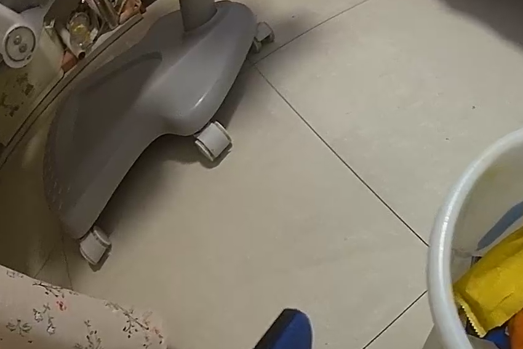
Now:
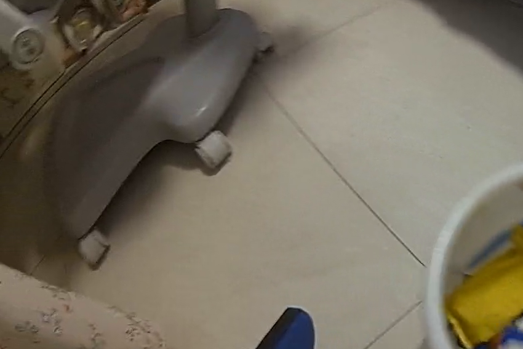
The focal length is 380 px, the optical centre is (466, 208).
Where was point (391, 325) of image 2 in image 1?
[400, 313]
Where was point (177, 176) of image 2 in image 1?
[177, 171]
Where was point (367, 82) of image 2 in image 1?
[368, 67]
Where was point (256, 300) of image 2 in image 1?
[260, 292]
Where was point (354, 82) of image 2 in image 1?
[356, 67]
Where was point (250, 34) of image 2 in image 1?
[247, 25]
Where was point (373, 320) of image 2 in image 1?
[382, 309]
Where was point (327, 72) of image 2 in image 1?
[327, 59]
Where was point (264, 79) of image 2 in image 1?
[264, 69]
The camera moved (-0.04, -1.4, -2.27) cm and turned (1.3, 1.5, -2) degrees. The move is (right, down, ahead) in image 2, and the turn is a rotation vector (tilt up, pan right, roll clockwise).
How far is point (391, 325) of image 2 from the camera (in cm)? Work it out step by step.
In image 1: (400, 313)
Lens distortion: too large to triangulate
Estimated depth ≈ 48.5 cm
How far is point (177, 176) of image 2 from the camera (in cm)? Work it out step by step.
In image 1: (177, 171)
Lens distortion: too large to triangulate
Estimated depth ≈ 54.7 cm
